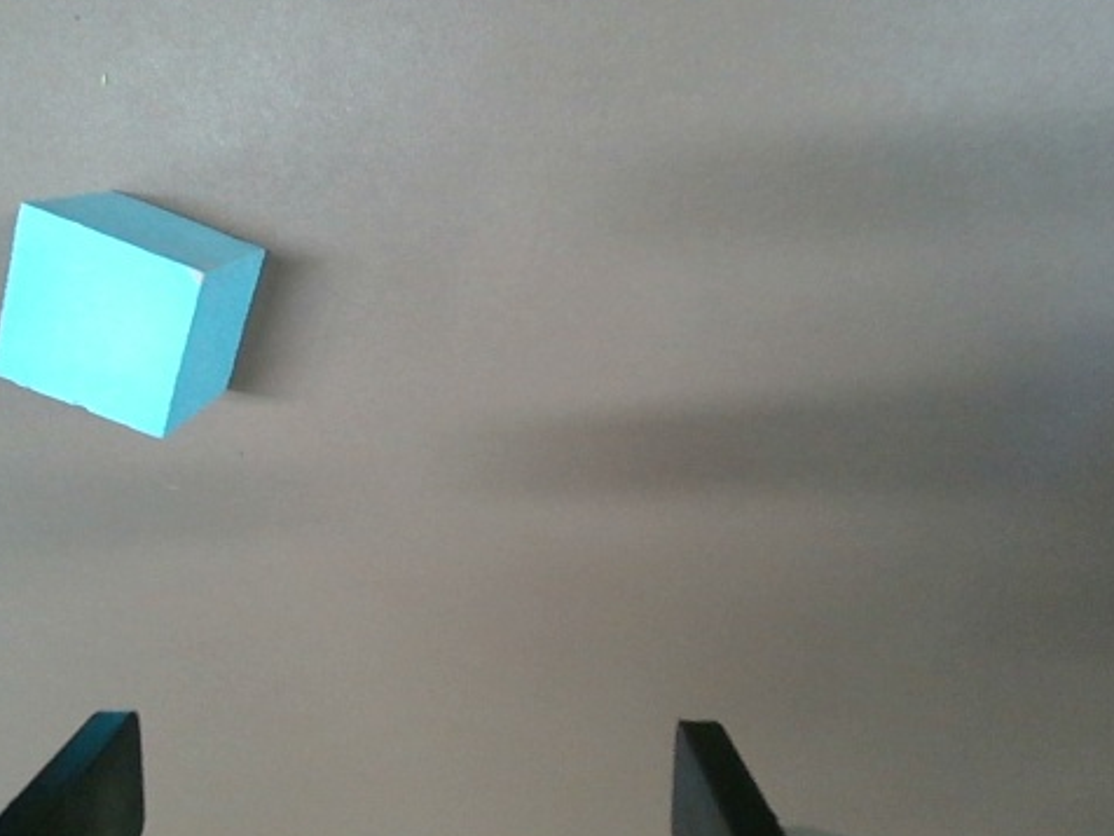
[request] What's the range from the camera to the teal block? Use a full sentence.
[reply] The camera sees the teal block at a depth of 28.6 centimetres.
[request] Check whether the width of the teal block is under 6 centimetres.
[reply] nope
